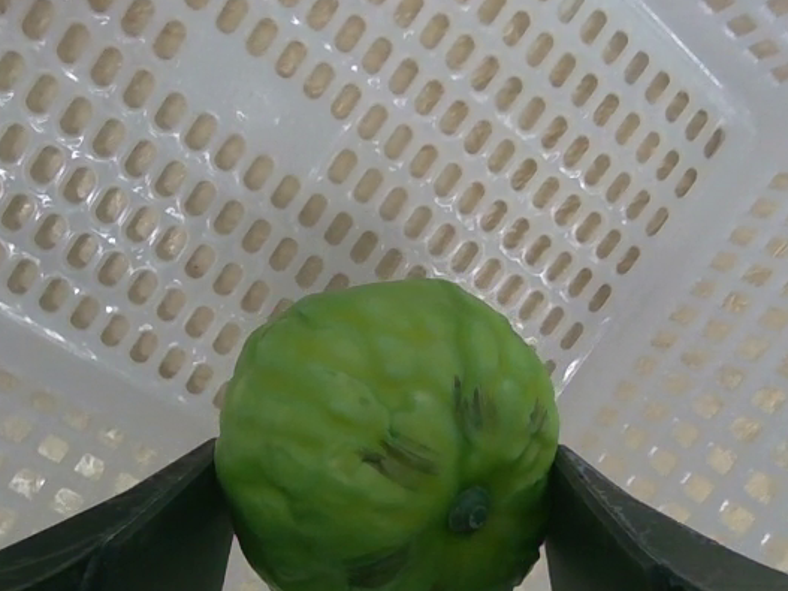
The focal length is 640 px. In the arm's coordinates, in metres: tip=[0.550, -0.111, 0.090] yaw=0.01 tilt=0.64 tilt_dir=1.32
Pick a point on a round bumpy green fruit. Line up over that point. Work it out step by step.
Round bumpy green fruit: pixel (386, 452)
Going straight down, the gripper lands at: (389, 453)
Error right in the image ≈ -0.007 m
Error up in the image ≈ 0.017 m
Image right, in the arm's axes = (cos(yaw), sin(yaw)) = (cos(0.01), sin(0.01)) = (1.000, 0.010)
Image up, in the arm's axes = (-sin(yaw), cos(yaw)) = (-0.010, 1.000)
Move = error right × image right + error up × image up = -0.007 × (1.000, 0.010) + 0.017 × (-0.010, 1.000) = (-0.007, 0.017) m
Target = tip + move = (0.550, -0.111) + (-0.007, 0.017) = (0.543, -0.094) m
Distance to move = √((-0.007)² + 0.017²) = 0.018 m
Lined up already (within 0.02 m)? 0.018 < 0.02, so yes
